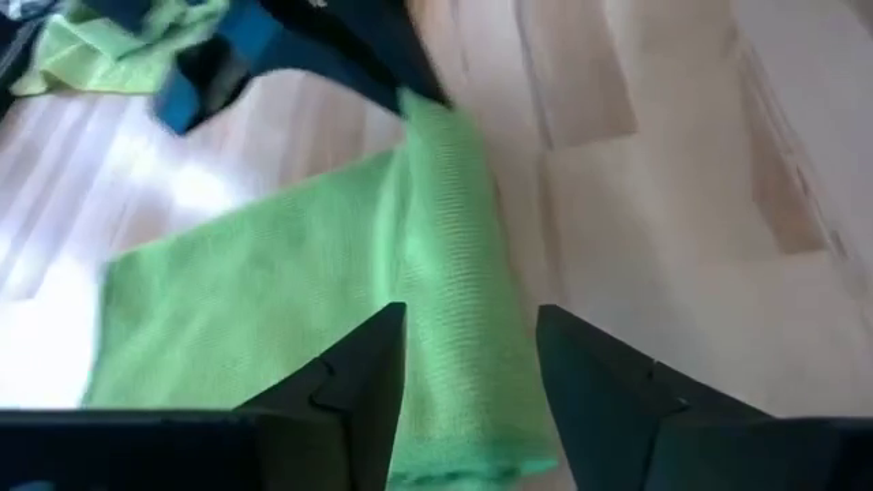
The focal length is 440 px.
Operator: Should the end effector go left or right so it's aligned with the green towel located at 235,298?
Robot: Left
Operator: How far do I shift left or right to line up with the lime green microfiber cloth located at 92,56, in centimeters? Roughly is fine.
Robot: Left: 30 centimeters
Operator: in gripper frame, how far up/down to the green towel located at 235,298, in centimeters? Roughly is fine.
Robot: Down: 3 centimeters
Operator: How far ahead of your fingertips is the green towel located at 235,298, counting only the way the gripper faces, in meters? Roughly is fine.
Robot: Roughly 0.08 meters
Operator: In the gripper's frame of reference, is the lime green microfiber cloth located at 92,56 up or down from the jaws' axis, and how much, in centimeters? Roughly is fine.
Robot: Up: 8 centimeters
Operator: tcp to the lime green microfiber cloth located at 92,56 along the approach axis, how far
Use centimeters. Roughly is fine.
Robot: Roughly 30 centimeters
